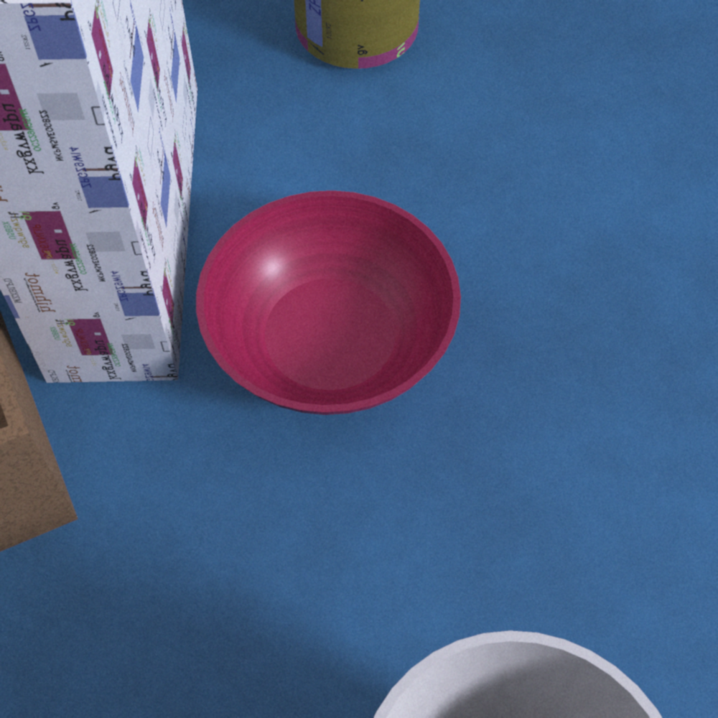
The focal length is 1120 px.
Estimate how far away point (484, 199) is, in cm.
51.3
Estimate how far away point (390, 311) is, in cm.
47.7
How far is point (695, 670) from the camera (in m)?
0.405
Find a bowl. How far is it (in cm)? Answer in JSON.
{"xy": [328, 301], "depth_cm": 48.0}
